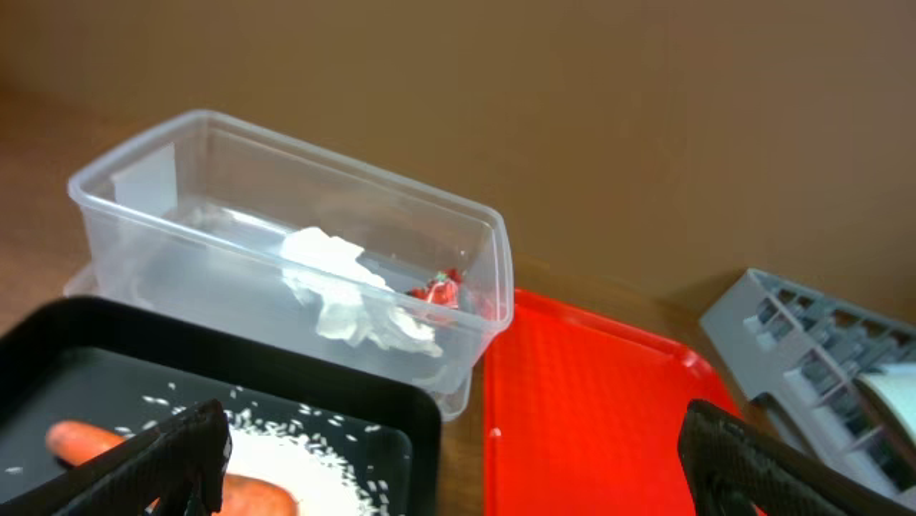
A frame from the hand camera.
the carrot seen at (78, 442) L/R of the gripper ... left
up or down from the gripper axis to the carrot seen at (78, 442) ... down
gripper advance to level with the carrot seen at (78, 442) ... 4.4in
